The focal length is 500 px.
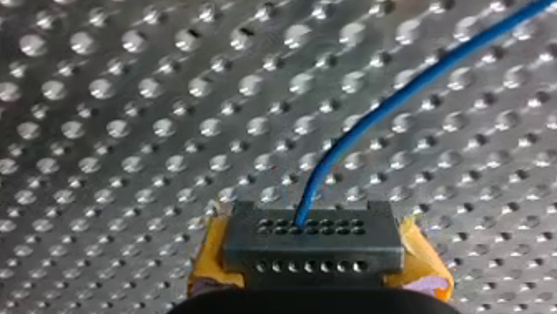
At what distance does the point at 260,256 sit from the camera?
117 millimetres

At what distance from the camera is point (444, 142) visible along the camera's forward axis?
0.205 m

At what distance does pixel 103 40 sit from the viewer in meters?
0.191

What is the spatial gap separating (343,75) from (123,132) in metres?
0.097

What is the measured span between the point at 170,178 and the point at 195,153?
0.021 m

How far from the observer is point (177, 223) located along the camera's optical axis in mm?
253

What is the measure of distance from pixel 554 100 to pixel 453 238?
0.085 m

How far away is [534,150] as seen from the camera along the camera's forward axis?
204 millimetres

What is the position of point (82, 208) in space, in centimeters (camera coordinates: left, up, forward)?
(9.7, -2.6, 25.3)

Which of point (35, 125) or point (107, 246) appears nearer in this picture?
point (35, 125)

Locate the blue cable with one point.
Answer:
(414, 87)

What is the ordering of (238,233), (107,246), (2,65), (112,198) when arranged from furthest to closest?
1. (107,246)
2. (112,198)
3. (2,65)
4. (238,233)

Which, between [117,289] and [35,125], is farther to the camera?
[117,289]

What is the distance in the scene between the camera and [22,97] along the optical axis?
8.33 inches

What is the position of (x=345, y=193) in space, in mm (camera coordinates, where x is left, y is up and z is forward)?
(-31, -17, 229)

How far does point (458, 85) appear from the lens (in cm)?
18.6

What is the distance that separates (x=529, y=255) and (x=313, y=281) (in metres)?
0.173

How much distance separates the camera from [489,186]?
8.62 inches
